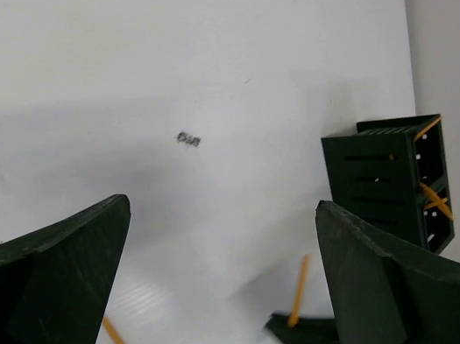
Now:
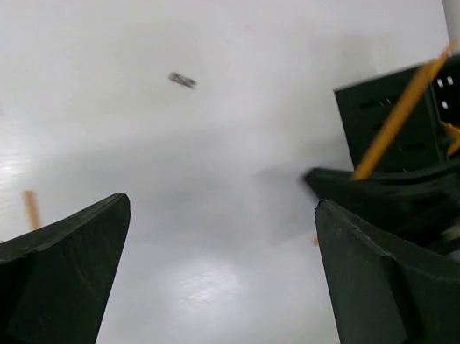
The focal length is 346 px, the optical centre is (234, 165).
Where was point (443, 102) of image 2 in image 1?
[417, 158]
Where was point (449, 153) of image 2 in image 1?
[425, 213]
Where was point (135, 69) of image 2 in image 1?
[144, 131]
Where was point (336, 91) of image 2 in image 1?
[322, 139]
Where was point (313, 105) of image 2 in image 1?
[303, 155]
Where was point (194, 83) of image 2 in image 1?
[199, 141]
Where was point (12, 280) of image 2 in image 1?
on the gripper
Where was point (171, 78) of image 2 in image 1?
[178, 138]
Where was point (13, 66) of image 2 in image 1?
[20, 136]
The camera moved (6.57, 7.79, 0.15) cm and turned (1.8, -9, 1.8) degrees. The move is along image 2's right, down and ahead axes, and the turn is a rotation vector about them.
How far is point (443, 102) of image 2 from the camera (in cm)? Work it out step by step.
Match in image 1: (417, 158)
Lens distortion: small
Without the rotation = (417, 158) rotated by (-1.8, 9, -1.8) degrees = (493, 161)
Shift in y = 161 − 102 = 59 px
Pixels from centre = 161 − 165 = -4 px
Depth = (focal length × move down − pixels from centre × move ahead) / shift = (346 × 7.79 − (-4) × 0.15) / 59 = (2695.34 − (-0.6)) / 59 = 2695.94 / 59 = 45.7 cm
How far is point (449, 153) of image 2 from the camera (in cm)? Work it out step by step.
Match in image 1: (425, 213)
Lens distortion: small
Without the rotation = (425, 213) rotated by (-1.8, 9, -1.8) degrees = (506, 222)
Shift in y = 222 − 153 = 69 px
Pixels from centre = 222 − 165 = 57 px
Depth = (focal length × move down − pixels from centre × move ahead) / shift = (346 × 7.79 − 57 × 0.15) / 69 = (2695.34 − 8.55) / 69 = 2686.79 / 69 = 38.9 cm
